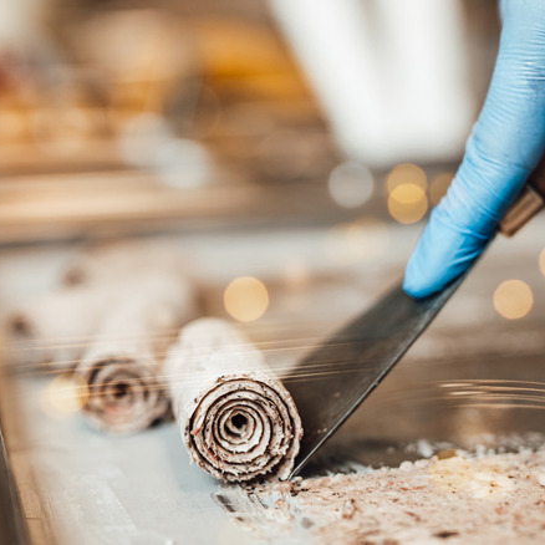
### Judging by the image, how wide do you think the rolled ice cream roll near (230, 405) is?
around 2.8 centimetres

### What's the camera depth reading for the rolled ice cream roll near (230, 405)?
around 21.5 centimetres

